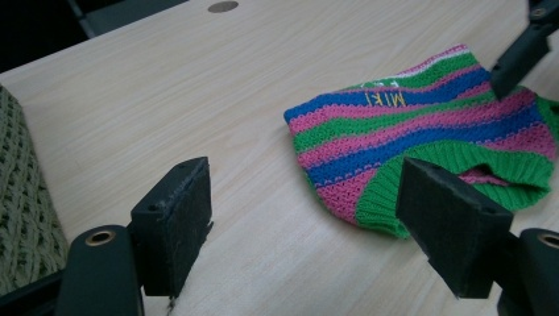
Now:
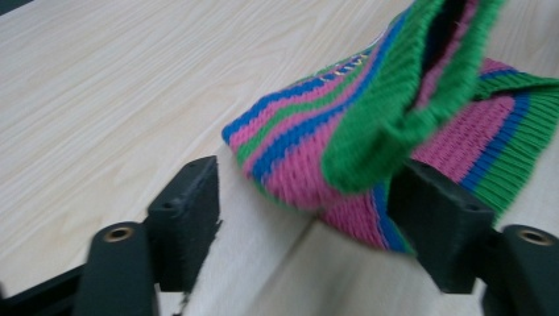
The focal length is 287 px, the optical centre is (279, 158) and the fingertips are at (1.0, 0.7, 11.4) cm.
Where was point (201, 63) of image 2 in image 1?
[295, 70]
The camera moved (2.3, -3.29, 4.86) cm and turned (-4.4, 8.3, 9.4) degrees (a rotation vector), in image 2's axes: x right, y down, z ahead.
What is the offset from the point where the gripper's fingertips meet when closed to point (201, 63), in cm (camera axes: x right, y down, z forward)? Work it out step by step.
Match in image 1: (295, 70)
Lens distortion: small
Without the rotation = (295, 70) rotated by (4.4, -8.3, -9.4) degrees = (236, 47)
Parallax in x = 236 - 201 = 35 px
Pixels from centre = 236 - 279 = -43 px
Depth = (focal length * move right - pixels from centre * move ahead) / parallax = (287 * 2.3 - (-43) * 4.86) / 35 = (660.1 - (-208.98)) / 35 = 869.08 / 35 = 24.8 cm
Right of the camera = (x - centre x) * depth / focal length = (201 - 279) * 24.8 / 287 = -6.7 cm
Down from the camera = (y - centre y) * depth / focal length = (63 - 158) * 24.8 / 287 = -8.2 cm
Offset = (right, down, depth) - fingertips = (-6.7, -8.2, 24.8) - (1.0, 0.7, 11.4) = (-7.7, -8.9, 13.4) cm
Between the fingers? no
